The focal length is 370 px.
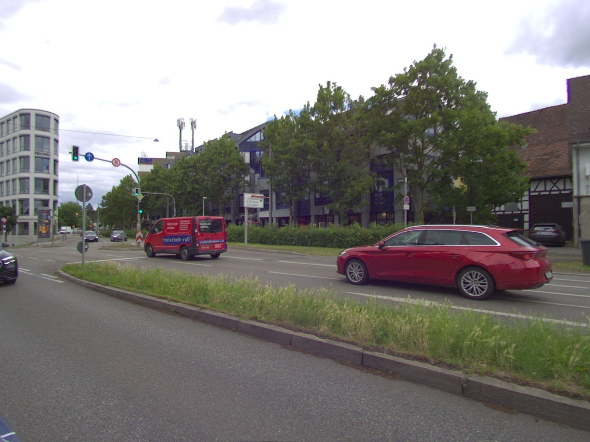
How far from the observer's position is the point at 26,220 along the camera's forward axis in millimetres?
56539

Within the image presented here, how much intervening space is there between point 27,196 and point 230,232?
58.3 m

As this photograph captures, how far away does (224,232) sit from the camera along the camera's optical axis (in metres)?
15.7

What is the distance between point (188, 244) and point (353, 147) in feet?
64.2

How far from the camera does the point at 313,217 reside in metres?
41.9

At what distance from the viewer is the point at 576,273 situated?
6427 millimetres

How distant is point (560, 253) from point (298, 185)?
3180 cm

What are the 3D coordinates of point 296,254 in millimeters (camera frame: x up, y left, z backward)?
(-1784, -72, -20112)

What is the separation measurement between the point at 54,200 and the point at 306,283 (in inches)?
2545

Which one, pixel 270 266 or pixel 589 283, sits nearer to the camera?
pixel 589 283

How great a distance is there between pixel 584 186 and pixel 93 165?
30.5 meters

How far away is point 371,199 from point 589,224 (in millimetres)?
16606

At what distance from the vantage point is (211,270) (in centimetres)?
1357

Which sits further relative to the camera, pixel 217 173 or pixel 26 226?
pixel 26 226

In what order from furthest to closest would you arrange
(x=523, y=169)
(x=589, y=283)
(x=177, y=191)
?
(x=177, y=191), (x=523, y=169), (x=589, y=283)

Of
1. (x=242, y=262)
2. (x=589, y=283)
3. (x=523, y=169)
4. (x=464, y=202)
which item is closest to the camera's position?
(x=589, y=283)

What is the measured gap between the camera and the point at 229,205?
5704 cm

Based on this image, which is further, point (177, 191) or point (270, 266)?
point (177, 191)

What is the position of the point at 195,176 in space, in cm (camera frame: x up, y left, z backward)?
(680, 1576, -5727)

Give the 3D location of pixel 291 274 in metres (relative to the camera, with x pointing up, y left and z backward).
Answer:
(-1.72, 0.11, -12.27)

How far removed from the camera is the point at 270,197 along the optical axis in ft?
133

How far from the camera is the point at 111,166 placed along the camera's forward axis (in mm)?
24021

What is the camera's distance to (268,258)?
739 inches
